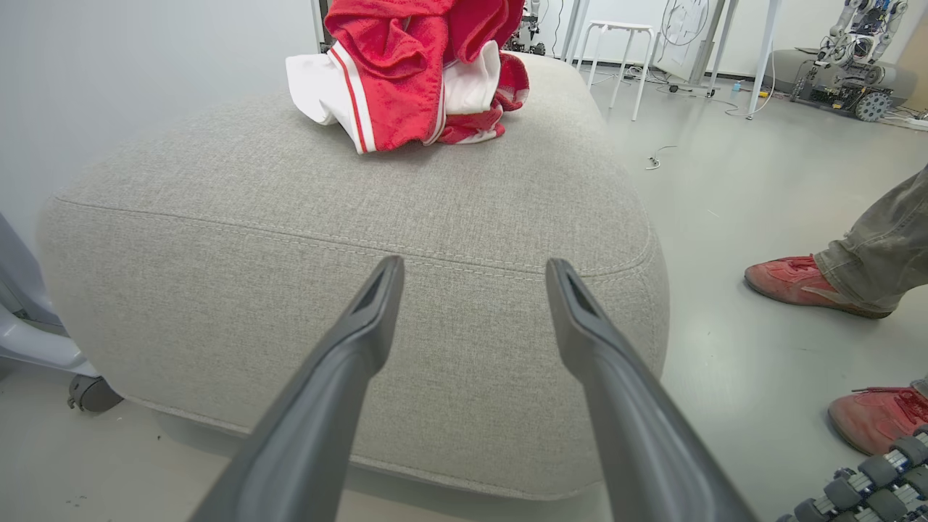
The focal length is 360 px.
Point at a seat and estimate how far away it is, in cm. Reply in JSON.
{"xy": [326, 217], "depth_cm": 24.0}
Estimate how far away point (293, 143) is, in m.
0.296
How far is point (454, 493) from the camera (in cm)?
40.1
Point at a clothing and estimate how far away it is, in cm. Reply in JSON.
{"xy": [414, 80], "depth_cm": 27.0}
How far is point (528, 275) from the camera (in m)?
0.221
